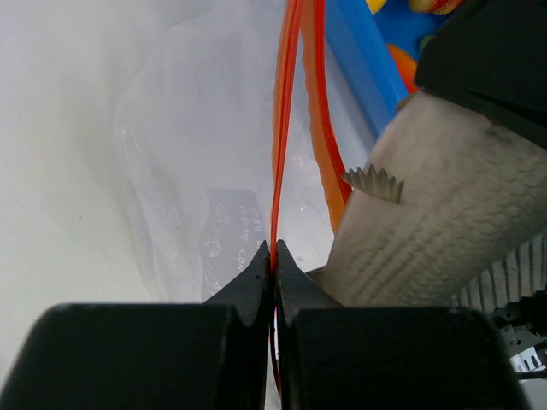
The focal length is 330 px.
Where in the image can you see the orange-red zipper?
[282,128]

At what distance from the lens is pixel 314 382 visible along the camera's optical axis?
0.103ft

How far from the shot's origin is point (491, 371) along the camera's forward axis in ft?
0.100

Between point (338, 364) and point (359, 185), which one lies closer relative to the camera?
point (338, 364)

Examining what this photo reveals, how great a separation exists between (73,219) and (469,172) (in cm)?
35.5

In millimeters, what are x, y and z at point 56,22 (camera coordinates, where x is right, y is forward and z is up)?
(-205, 313, 169)

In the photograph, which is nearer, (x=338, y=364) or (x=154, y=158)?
(x=338, y=364)

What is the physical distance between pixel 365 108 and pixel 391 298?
25.5 cm

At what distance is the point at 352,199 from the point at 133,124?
0.281 meters

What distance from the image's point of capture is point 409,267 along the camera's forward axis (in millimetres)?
108

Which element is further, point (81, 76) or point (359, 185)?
point (81, 76)

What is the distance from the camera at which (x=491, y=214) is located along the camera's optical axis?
8.9cm

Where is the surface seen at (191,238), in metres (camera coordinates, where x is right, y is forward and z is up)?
(-0.087, 0.350, -0.038)

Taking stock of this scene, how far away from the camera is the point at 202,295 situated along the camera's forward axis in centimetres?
35.9

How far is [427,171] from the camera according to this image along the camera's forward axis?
9.4 centimetres

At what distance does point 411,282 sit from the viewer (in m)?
0.111

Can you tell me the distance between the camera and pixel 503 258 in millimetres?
104

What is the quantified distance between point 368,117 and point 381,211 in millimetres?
258
